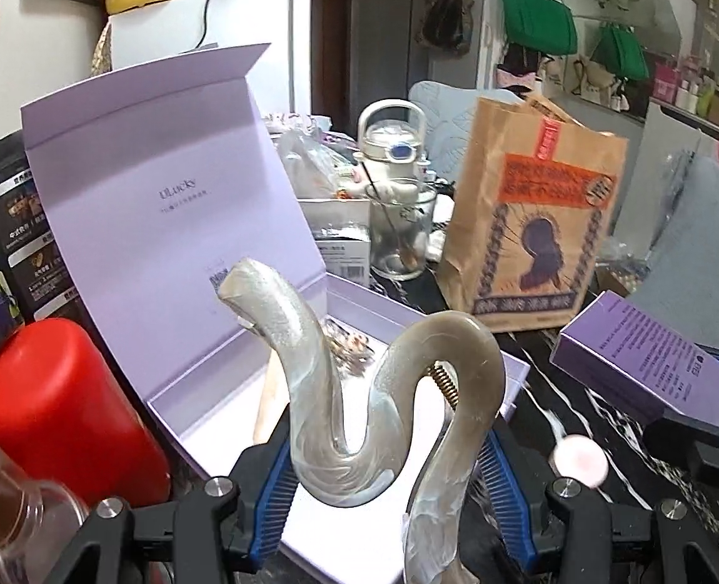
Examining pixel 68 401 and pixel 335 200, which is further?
pixel 335 200

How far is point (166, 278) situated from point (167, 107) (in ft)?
0.490

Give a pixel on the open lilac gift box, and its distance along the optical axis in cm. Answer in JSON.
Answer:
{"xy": [216, 408], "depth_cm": 31.7}

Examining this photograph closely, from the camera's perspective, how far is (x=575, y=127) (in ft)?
0.888

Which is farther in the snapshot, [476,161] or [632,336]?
[476,161]

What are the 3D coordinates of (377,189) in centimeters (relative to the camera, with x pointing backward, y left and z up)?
(-46.0, -2.1, 12.6)

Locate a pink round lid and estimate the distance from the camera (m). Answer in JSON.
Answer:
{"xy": [577, 455], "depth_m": 0.251}

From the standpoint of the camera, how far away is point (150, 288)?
0.875 feet

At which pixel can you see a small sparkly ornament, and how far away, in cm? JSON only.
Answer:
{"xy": [349, 343], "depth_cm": 34.4}

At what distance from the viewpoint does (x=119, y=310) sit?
0.248 metres

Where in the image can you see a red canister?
(58, 408)

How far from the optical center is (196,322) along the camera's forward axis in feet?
0.961

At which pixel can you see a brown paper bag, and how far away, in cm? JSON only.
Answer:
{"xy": [534, 241], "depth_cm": 33.8}

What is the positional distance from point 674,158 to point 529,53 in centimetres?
90.4

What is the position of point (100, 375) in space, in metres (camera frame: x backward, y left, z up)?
(-0.191, 0.159, -0.047)

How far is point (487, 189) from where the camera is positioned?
30.8 cm

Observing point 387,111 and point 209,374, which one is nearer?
point 209,374

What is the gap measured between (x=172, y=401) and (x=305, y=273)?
0.573 ft

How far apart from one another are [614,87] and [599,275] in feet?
4.614

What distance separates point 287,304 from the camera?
105 mm

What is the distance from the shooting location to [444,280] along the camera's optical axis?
0.434 m

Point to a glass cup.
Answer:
(396,233)

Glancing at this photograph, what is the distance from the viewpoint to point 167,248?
278 millimetres
